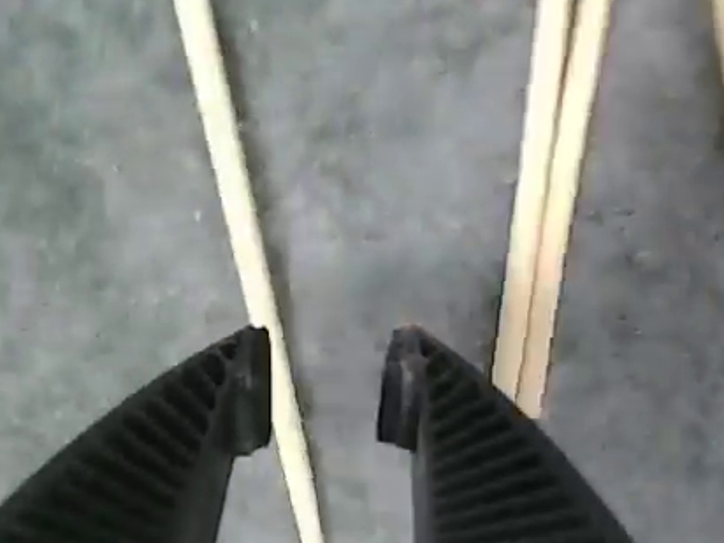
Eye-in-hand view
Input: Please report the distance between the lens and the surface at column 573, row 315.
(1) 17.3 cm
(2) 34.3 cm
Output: 1
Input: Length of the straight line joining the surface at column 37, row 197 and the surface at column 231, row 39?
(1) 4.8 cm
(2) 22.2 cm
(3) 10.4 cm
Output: 1
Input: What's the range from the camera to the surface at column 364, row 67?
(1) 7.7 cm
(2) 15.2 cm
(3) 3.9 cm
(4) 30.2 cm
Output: 2
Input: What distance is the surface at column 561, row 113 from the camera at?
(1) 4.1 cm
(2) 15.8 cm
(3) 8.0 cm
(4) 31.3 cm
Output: 2
